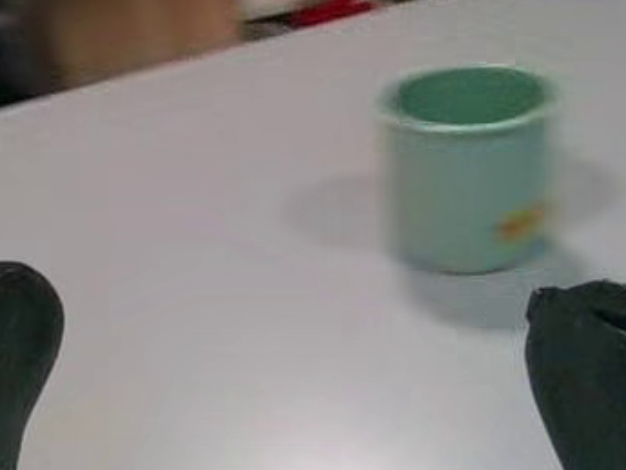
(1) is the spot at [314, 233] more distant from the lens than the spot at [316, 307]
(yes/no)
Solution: yes
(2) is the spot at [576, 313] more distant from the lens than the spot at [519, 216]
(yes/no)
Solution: no
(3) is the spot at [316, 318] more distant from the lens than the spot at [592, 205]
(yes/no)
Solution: no
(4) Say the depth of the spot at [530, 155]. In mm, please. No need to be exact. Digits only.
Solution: 328
